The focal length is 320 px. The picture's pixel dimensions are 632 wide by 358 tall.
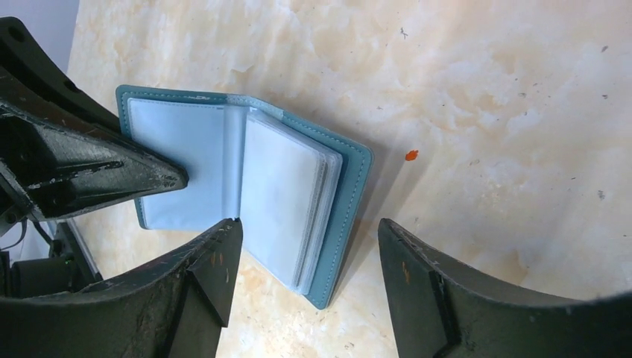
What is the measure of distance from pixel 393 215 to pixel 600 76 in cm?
10.0

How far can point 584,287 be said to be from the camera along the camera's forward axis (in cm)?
12.0

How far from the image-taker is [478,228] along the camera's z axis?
0.470 feet

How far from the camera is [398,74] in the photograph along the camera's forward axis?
6.68 inches

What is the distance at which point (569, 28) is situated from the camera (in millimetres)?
126

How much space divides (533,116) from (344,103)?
0.314 feet

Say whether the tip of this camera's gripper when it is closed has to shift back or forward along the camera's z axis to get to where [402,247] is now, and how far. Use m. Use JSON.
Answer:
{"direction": "back", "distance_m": 0.040}

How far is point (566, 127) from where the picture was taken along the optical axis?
0.125 meters

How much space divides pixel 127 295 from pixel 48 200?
0.542 ft

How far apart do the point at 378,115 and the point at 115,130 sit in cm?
15.2

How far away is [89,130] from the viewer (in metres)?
0.173

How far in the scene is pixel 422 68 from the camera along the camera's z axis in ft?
0.531

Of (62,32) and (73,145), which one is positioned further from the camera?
(62,32)

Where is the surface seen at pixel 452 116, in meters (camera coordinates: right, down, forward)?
(0.064, -0.030, 0.152)

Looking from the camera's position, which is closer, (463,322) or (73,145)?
(463,322)

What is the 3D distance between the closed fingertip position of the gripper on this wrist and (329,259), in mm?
36

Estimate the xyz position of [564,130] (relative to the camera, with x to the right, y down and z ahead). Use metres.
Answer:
(0.098, -0.020, 0.125)

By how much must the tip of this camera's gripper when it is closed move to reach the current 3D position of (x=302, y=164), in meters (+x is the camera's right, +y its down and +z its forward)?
(-0.003, -0.029, 0.014)

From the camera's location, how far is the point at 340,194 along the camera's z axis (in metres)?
0.160

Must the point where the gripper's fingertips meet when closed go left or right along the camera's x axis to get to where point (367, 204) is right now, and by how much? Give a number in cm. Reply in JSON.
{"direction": "right", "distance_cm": 3.2}

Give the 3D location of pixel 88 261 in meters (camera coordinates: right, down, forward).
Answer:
(-0.312, 0.110, 0.436)

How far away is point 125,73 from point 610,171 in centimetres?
45.4

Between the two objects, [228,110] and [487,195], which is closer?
[487,195]

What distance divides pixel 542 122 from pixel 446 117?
0.127 feet

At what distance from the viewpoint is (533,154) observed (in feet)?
0.431

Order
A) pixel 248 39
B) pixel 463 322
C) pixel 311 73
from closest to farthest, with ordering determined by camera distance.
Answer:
pixel 463 322, pixel 311 73, pixel 248 39

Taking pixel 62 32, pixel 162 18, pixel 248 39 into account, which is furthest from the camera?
pixel 62 32
